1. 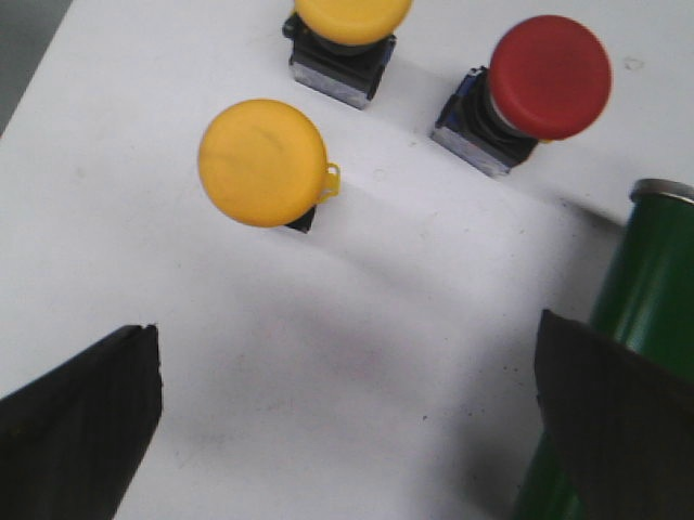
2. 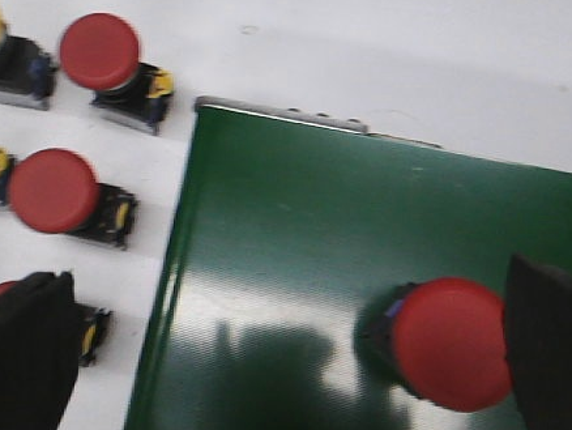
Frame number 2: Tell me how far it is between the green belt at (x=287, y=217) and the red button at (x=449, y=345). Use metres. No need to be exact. 0.10
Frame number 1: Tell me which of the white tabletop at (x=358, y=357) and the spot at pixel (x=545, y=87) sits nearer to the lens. spot at pixel (x=545, y=87)
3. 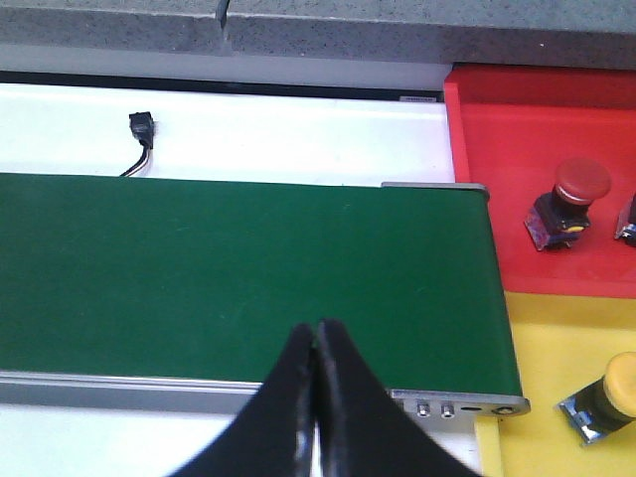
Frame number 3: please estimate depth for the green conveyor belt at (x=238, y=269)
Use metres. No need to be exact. 0.32
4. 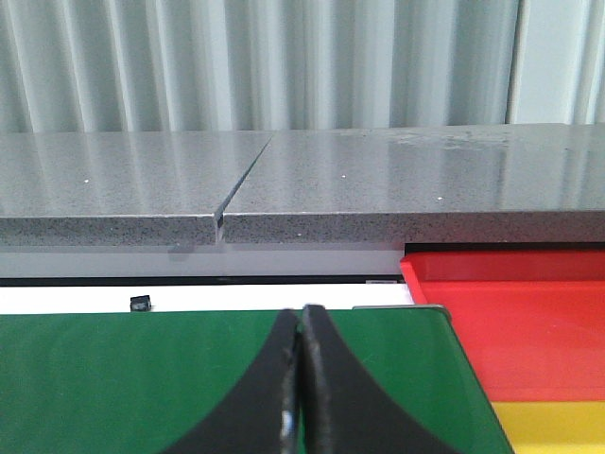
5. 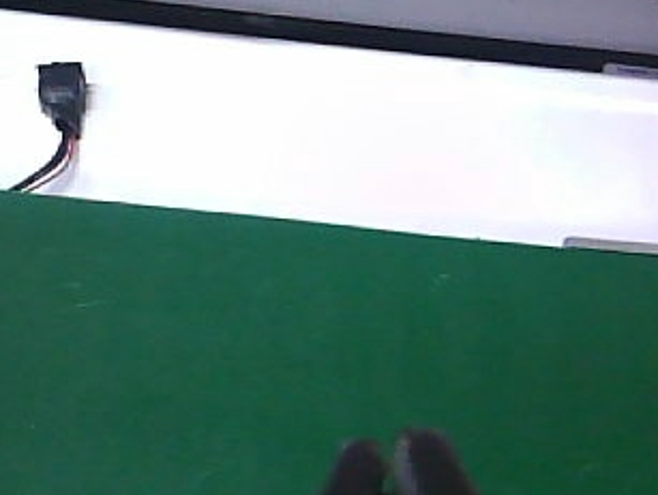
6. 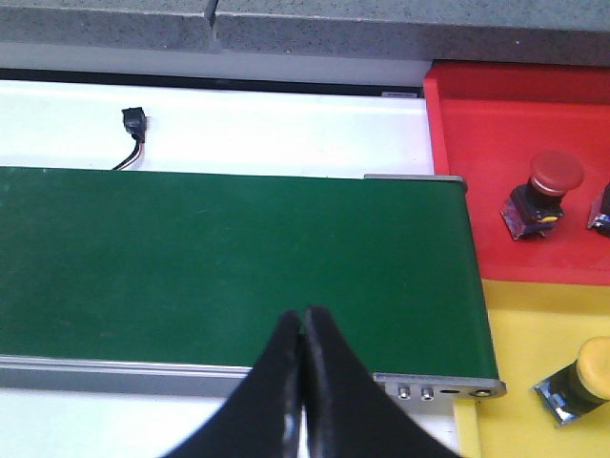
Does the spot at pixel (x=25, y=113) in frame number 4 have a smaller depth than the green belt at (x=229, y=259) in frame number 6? nope
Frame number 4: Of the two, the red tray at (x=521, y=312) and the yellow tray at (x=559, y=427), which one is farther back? red tray
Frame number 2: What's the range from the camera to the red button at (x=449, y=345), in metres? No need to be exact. 0.20
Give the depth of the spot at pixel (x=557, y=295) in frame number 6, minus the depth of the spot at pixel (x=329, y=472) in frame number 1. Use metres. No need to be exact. 0.13
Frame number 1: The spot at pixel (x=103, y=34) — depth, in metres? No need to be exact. 0.23
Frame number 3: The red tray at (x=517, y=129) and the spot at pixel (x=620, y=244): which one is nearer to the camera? spot at pixel (x=620, y=244)
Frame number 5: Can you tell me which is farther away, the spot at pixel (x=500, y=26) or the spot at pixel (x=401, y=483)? spot at pixel (x=500, y=26)
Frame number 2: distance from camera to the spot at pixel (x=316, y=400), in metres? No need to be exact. 0.26
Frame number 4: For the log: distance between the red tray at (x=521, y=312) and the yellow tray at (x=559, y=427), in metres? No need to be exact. 0.18
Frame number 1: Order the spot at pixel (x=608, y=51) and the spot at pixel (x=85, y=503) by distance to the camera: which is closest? spot at pixel (x=85, y=503)
